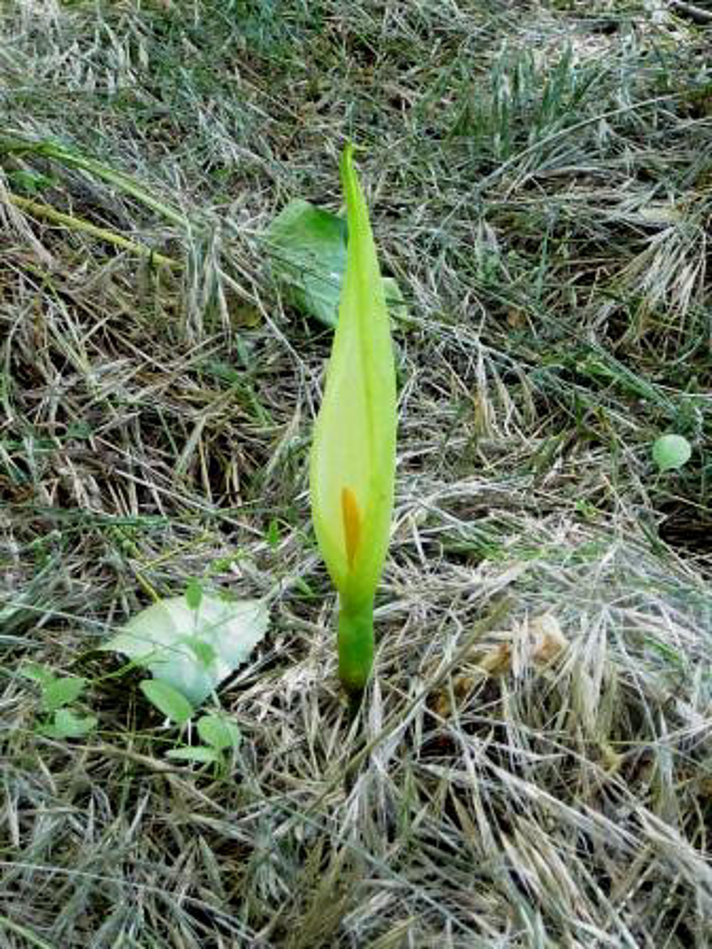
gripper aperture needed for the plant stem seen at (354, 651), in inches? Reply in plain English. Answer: 0.6 inches or so.
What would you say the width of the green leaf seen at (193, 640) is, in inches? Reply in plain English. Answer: Approximately 2.0 inches.
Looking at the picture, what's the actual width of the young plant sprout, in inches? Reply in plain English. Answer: Maybe 1.4 inches.
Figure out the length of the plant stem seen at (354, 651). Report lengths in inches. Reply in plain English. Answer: close to 2.0 inches
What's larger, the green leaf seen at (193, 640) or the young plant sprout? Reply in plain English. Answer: The young plant sprout, by longest dimension.
